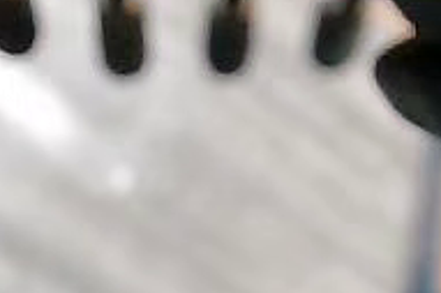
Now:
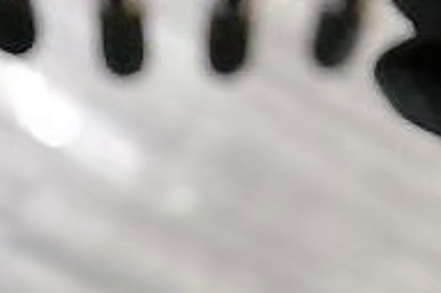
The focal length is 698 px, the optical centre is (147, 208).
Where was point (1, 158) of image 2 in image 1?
out of view
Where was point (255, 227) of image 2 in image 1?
[190, 219]
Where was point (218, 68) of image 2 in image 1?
on the gripper
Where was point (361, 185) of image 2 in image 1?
[305, 191]
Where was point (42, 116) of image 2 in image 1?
out of view
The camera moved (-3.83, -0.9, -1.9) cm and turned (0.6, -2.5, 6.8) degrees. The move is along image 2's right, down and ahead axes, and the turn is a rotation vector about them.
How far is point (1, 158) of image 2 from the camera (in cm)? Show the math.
In image 1: out of view, so can't triangulate
Depth by eye ≈ 69.2 cm
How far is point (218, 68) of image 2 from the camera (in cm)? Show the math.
In image 1: it moves with the camera, so can't triangulate
Depth by eye ≈ 16.9 cm
